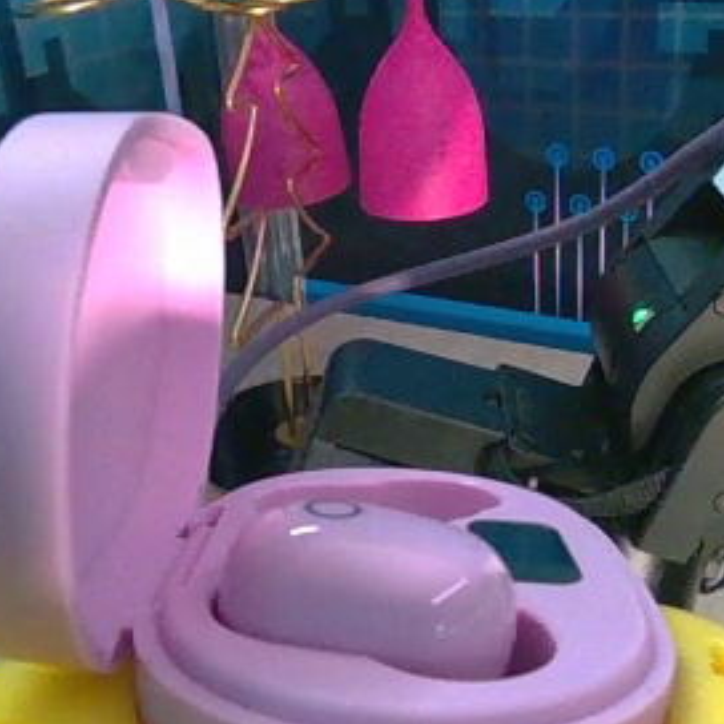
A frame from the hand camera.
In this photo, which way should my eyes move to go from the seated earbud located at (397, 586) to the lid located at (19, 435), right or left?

left

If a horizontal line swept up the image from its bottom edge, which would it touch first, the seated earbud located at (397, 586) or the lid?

the seated earbud

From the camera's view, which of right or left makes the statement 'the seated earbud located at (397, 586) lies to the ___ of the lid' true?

right

